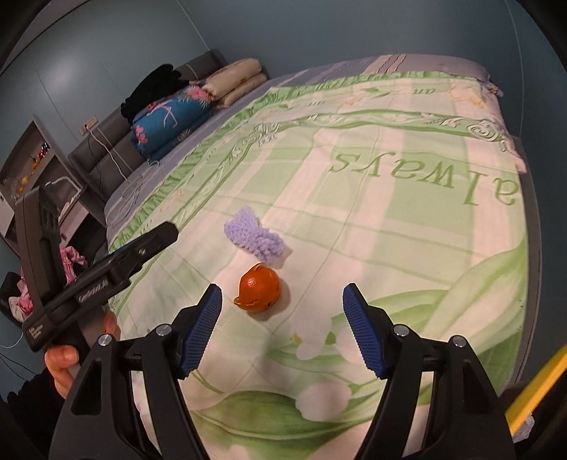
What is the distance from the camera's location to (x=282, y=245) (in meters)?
0.295

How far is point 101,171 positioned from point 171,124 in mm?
834

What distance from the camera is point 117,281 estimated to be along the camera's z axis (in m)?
0.106

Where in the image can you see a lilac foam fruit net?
[253,239]

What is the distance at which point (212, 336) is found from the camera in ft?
0.842

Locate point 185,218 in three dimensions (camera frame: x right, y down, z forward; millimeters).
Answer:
(-249, -30, 520)

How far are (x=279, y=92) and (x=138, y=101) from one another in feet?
3.543

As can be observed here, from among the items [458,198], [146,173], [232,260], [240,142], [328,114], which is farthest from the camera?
[146,173]

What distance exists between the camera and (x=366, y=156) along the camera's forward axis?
1.148ft

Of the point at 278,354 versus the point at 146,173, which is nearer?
the point at 278,354

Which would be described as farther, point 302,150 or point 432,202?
point 302,150

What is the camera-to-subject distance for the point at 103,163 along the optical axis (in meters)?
1.326

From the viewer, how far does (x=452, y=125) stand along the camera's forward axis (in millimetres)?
300

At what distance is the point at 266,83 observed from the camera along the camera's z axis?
158.1cm

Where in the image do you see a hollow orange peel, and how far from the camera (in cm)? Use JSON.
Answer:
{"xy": [259, 289], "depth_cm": 23.7}

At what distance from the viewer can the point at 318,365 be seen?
18.5 cm

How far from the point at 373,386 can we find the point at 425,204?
22.6 cm

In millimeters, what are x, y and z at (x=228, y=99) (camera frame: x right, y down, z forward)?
(-435, -1027, 1459)

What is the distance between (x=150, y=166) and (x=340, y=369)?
65.74 inches
